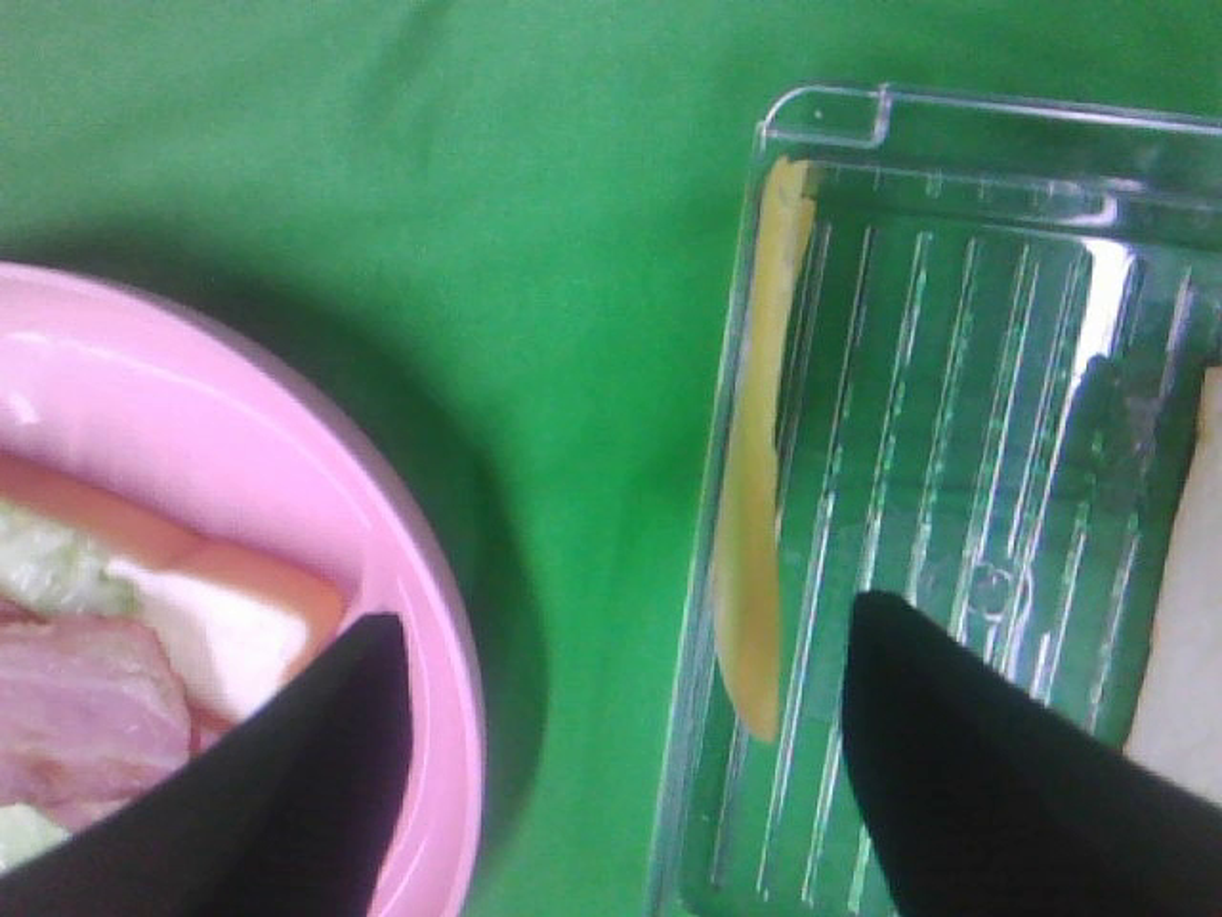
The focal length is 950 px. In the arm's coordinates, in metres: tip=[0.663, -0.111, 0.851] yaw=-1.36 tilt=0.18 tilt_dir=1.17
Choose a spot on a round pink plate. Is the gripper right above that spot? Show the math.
Round pink plate: pixel (128, 392)
Going straight down, the gripper lands at: (667, 440)
Offset right in the image ≈ -0.126 m
Offset up in the image ≈ 0.009 m
Image right, in the arm's axes = (cos(yaw), sin(yaw)) = (cos(-1.36), sin(-1.36)) = (0.209, -0.978)
Image up, in the arm's axes = (-sin(yaw), cos(yaw)) = (0.978, 0.209)
Move = offset right * image right + offset up * image up = -0.126 * (0.209, -0.978) + 0.009 * (0.978, 0.209) = (-0.018, 0.125) m
New position = tip + move = (0.663, -0.111) + (-0.018, 0.125) = (0.645, 0.014) m
Distance to move = sqrt((-0.018)^2 + 0.125^2) = 0.126 m
Lined up (within 0.02 m)? 0.126 >= 0.02, so no
